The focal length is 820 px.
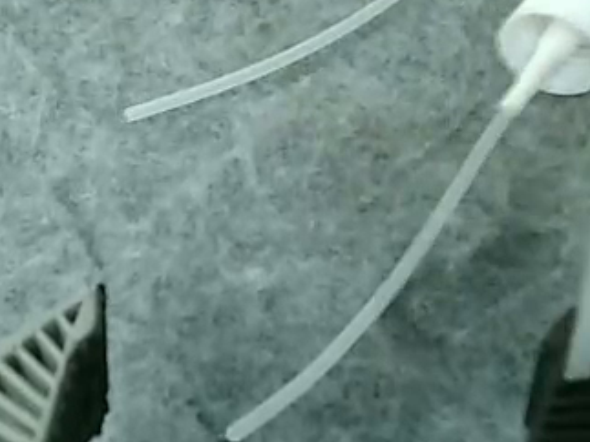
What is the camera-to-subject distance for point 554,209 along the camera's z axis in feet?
0.591

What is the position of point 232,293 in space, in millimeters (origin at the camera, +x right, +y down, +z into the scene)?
(-13, 15, 171)

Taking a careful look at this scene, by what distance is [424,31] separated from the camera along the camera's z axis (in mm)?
192

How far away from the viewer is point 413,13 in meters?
0.193

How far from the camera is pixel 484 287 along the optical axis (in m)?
0.174

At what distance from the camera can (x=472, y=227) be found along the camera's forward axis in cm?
17.8

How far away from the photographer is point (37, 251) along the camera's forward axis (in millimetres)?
172

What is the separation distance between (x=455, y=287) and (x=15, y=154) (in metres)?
0.099

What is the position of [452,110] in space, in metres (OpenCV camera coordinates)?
(0.034, -0.024, 0.186)

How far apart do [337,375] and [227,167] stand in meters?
0.050

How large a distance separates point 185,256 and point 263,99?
39mm

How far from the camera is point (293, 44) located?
18.9 cm

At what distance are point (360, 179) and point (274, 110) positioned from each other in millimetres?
24

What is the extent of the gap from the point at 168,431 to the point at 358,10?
0.339 ft

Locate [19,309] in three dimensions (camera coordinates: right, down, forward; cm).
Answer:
(-5.7, 1.9, 16.7)

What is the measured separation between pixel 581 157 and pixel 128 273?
0.099 m

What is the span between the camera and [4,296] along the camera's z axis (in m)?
0.168

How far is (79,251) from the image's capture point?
0.564 feet
